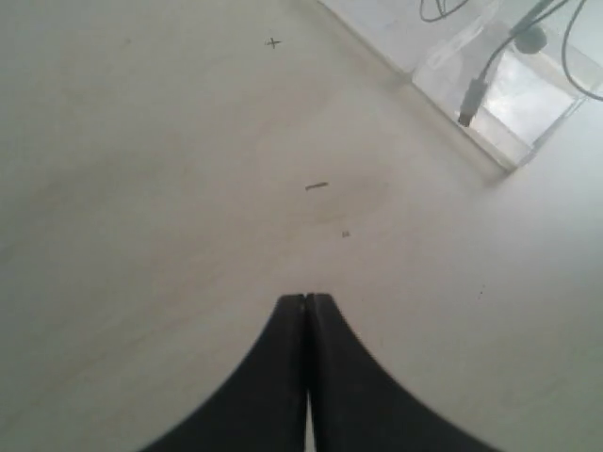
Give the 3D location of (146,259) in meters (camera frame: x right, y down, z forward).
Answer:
(-0.076, 0.027, 0.230)

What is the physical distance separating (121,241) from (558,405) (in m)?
0.24

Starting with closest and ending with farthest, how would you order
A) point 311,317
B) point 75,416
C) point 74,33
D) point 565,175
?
point 311,317, point 75,416, point 74,33, point 565,175

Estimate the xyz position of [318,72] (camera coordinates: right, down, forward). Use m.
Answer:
(0.013, -0.087, 0.306)

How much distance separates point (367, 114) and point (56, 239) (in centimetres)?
19.2

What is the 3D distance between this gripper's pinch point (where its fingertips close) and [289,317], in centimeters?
2.1

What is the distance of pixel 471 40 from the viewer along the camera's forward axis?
346mm

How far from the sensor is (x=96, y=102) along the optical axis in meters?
0.26

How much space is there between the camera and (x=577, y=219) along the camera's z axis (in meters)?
0.29

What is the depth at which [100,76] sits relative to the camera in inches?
10.66

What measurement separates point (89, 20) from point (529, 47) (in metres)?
0.31

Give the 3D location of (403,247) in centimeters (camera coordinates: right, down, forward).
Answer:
(5.9, 2.4, 26.2)

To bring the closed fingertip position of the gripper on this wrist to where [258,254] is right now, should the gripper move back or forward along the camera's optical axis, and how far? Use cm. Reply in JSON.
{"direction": "forward", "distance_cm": 12.3}

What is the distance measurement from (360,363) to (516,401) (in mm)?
196

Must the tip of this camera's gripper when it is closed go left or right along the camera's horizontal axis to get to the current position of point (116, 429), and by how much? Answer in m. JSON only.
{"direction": "left", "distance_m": 0.078}

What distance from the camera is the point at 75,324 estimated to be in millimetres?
211

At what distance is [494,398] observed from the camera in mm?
234

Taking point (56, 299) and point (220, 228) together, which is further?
point (220, 228)

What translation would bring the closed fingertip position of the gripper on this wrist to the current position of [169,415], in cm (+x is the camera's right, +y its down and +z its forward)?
(-5.8, 5.9, 8.2)

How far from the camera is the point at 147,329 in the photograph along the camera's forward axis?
0.707ft

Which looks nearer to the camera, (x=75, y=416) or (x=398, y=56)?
(x=75, y=416)

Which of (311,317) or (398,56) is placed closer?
(311,317)

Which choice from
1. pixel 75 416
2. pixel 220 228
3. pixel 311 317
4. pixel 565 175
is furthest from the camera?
pixel 565 175

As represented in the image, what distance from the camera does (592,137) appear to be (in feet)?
1.08

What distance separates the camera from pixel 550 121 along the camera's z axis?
1.074 ft

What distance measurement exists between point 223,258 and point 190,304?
0.092 ft

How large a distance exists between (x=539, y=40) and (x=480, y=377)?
0.27 meters
